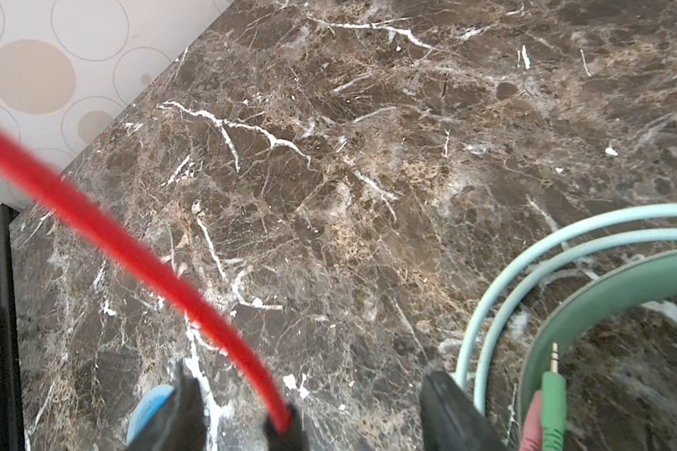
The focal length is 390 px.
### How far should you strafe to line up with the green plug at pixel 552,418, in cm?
Right 9.1cm

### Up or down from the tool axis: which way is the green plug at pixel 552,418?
Down

